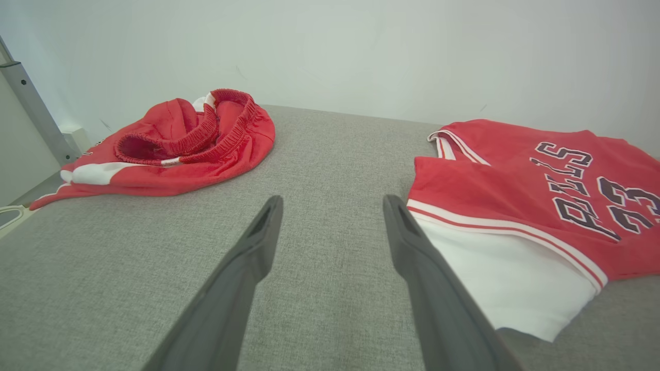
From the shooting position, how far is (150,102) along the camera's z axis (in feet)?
2.19

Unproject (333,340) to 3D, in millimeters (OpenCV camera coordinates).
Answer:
(2, 95, 164)

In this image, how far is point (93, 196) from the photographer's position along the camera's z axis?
25.1cm

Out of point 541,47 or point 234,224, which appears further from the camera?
point 541,47

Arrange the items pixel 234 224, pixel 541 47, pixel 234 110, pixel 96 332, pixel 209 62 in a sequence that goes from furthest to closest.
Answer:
pixel 209 62 > pixel 541 47 > pixel 234 110 > pixel 234 224 > pixel 96 332

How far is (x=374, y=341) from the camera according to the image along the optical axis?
16.4 centimetres

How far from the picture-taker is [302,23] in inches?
20.48

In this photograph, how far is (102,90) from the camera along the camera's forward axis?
0.67 m

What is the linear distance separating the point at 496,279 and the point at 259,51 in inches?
24.40

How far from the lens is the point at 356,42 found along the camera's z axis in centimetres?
52.7

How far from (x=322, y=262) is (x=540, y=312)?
0.503ft

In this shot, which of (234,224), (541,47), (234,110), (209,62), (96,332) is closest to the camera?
(96,332)

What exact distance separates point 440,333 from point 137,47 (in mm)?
834

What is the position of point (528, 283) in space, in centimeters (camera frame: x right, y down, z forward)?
(14.1, 6.1, 17.2)

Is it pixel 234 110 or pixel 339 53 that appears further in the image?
pixel 339 53

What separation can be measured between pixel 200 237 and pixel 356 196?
150mm

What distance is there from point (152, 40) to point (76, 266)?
2.043ft

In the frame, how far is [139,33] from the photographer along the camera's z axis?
56.8cm

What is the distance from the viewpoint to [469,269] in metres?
0.19

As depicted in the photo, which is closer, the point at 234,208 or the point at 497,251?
the point at 497,251

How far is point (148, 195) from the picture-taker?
0.25m

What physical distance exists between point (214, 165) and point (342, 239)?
16.6 centimetres

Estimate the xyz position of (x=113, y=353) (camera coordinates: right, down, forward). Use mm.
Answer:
(-138, 99, 149)
